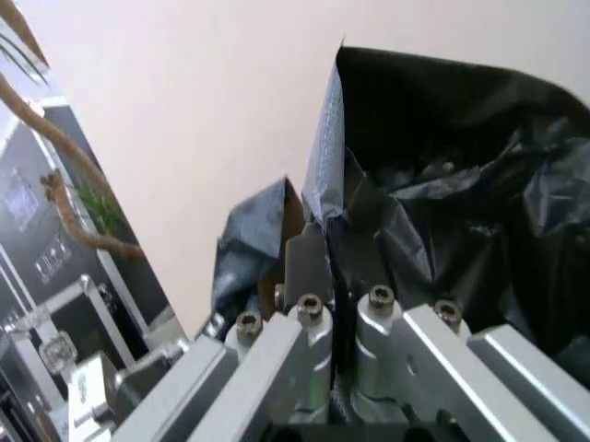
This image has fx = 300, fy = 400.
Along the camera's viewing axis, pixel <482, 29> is 0.38 m out.
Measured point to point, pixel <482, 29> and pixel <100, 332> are 1.18 m apart.
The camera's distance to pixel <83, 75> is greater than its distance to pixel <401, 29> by 0.24 m.
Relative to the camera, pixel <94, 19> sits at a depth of 0.61 m.
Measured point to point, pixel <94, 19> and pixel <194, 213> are 0.35 m apart.
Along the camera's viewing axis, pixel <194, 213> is 0.65 m out.
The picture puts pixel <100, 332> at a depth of 1.01 m.
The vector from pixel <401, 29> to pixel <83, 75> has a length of 0.66 m.
